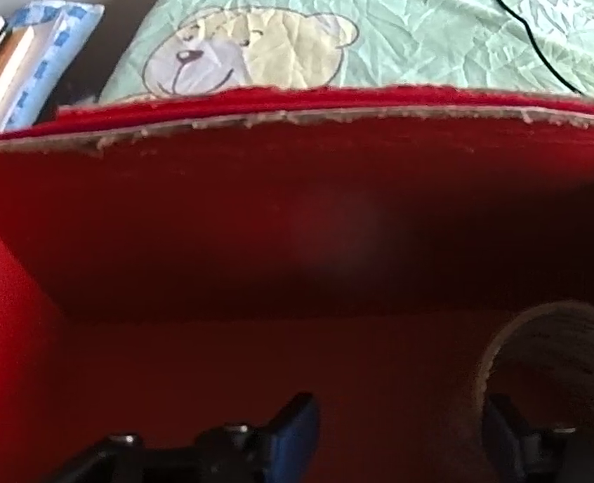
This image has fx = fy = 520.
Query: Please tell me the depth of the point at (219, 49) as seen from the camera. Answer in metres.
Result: 0.369 metres.
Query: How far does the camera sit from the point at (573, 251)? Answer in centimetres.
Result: 19.2 centimetres.
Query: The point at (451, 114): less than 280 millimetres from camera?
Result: Yes.
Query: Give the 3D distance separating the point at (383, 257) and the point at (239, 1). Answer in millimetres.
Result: 307 millimetres.
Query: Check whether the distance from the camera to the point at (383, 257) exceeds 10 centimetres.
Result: Yes.
